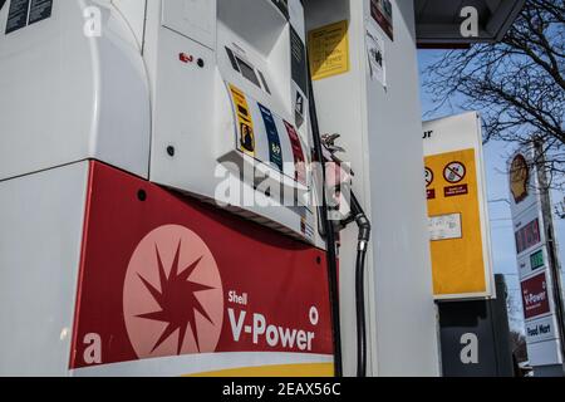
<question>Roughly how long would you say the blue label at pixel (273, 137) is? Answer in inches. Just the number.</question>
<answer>9.4</answer>
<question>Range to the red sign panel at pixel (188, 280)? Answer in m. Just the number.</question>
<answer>2.815</answer>
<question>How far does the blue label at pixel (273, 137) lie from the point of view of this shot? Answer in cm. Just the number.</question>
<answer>323.6</answer>
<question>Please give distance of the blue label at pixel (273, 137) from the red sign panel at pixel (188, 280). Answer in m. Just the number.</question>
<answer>0.669</answer>
